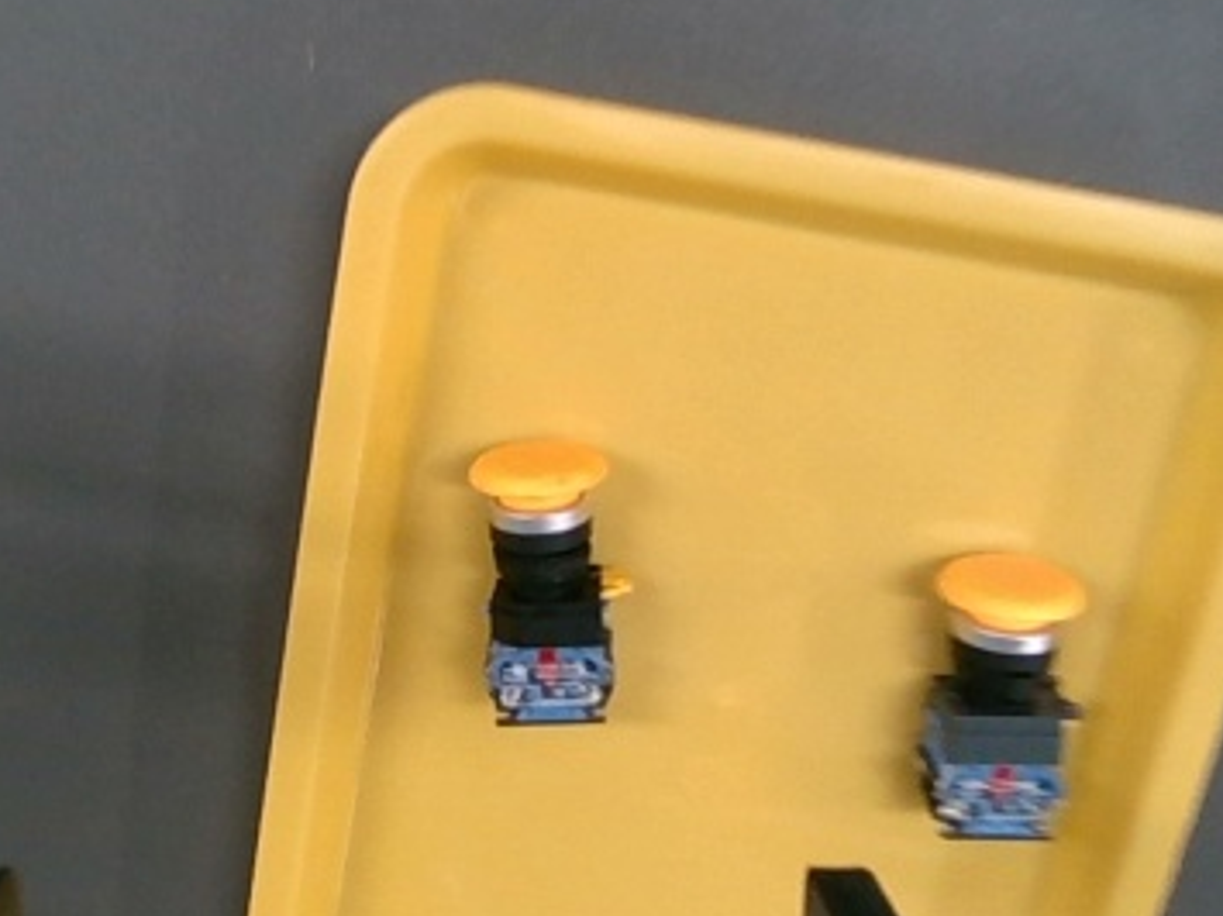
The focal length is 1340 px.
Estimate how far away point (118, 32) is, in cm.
38.3
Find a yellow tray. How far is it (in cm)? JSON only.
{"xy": [852, 370], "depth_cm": 38.8}
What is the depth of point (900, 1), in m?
0.364
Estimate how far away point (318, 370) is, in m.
0.402
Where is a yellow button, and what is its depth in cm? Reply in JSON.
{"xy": [1011, 594], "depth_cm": 37.0}
